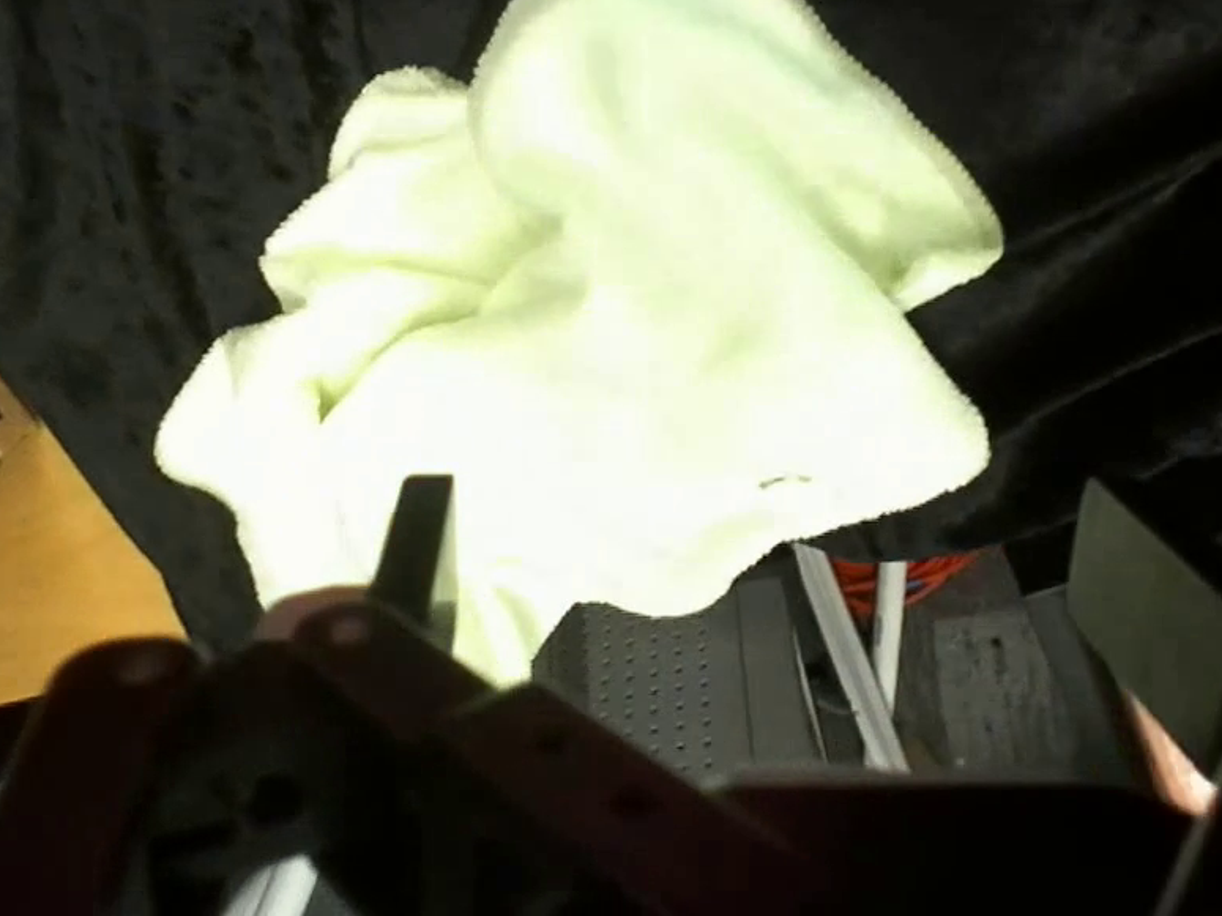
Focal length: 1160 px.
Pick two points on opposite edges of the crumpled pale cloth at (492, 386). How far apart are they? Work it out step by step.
Actual span: about 23.7 cm
Opposite edges: (251, 575), (881, 84)
Span in the image = sqrt((881 - 251)^2 + (575 - 84)^2) = 799 px
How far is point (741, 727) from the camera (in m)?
1.100
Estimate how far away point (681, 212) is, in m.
0.279
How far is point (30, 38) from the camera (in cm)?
31.4
